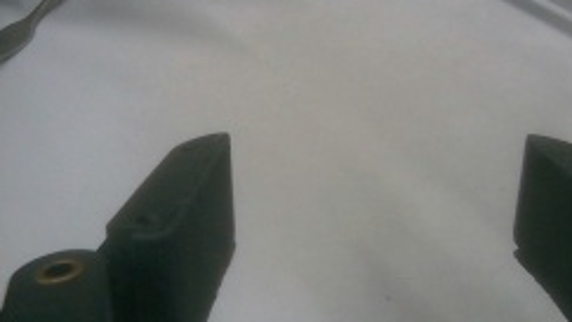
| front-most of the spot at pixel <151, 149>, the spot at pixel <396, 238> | The spot at pixel <396, 238>. |
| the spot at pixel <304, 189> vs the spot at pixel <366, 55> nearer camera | The spot at pixel <304, 189>. |
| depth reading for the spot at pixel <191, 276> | 7.7 centimetres. |
